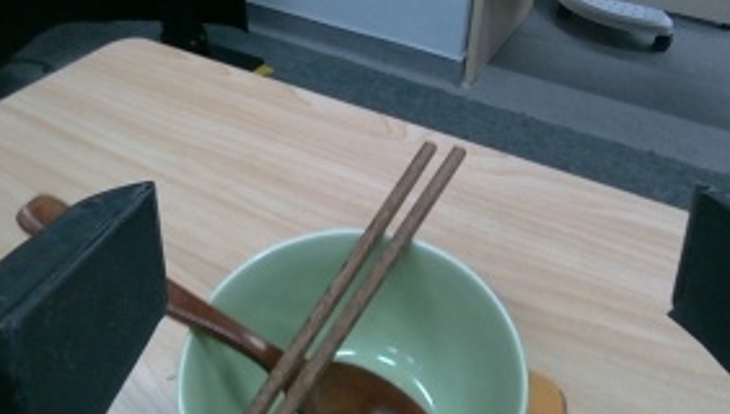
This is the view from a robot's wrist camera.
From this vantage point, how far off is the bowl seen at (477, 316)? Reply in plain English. From the lens, the bowl seen at (477, 316) is about 23 centimeters away.
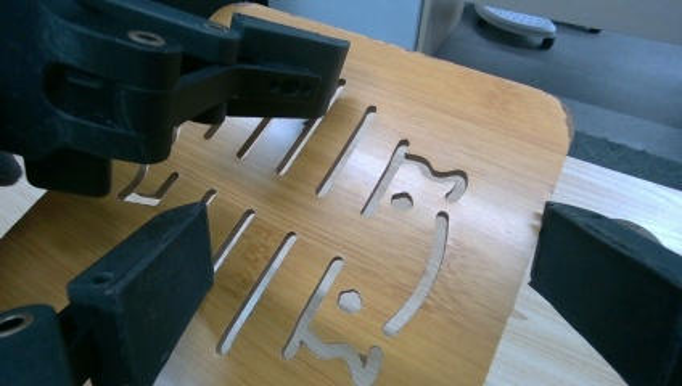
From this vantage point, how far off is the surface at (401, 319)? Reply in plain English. From the lens, the surface at (401, 319) is about 8 centimeters away.
